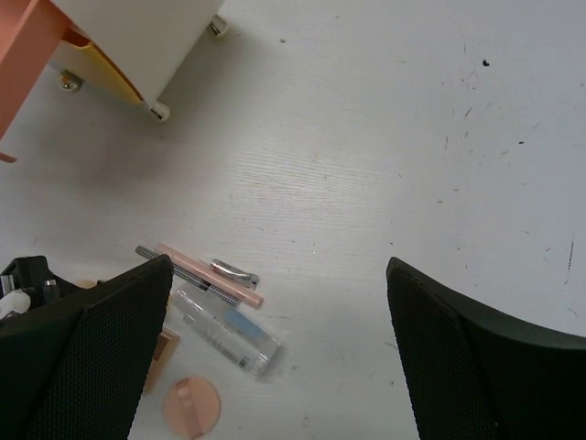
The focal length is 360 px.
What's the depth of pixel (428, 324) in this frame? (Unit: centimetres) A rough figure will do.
That's 10 cm.
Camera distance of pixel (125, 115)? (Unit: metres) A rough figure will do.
It's roughly 0.43 m from the lens.
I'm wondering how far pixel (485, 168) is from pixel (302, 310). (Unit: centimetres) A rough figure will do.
The distance is about 25 cm.
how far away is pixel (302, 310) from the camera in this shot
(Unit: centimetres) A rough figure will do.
About 38 cm from the camera.
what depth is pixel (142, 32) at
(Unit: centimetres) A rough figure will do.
Approximately 28 cm.
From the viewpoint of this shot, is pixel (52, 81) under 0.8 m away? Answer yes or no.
Yes.
